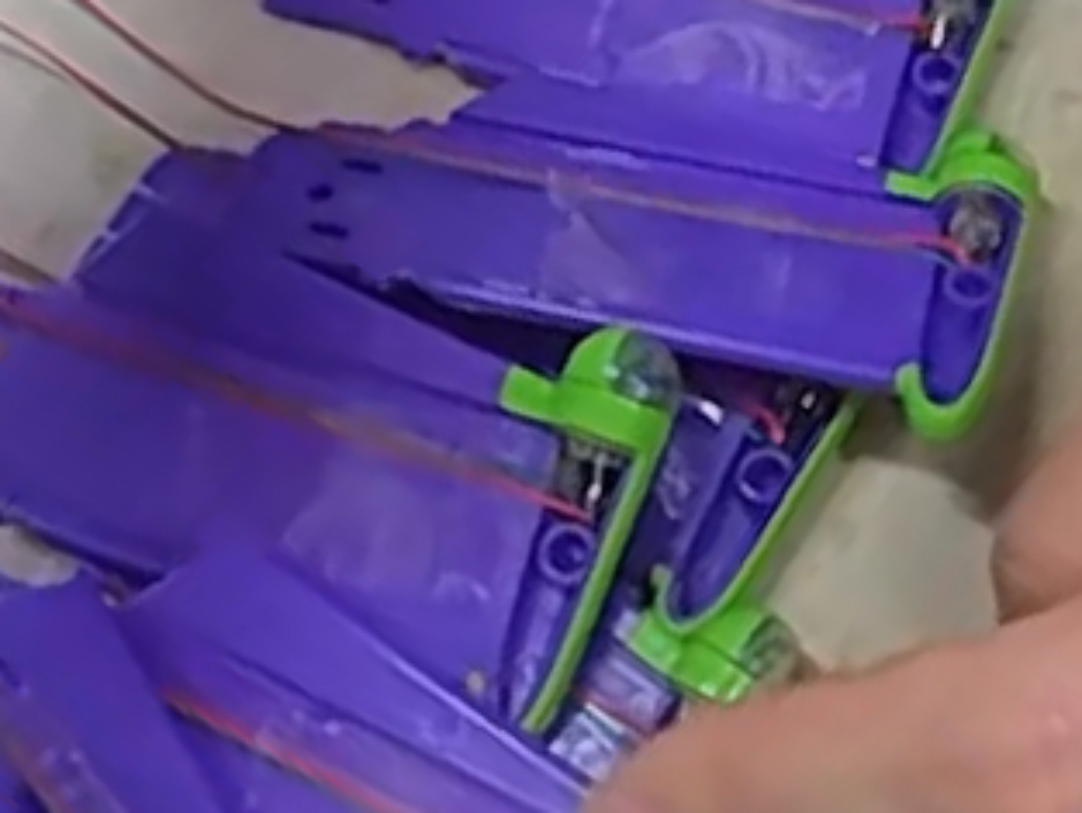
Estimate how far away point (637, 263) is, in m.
0.229
